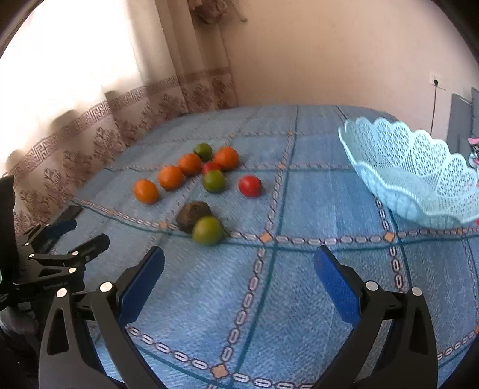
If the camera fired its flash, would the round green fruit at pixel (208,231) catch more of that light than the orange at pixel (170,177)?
yes
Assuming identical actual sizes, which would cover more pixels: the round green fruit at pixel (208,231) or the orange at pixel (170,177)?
the round green fruit
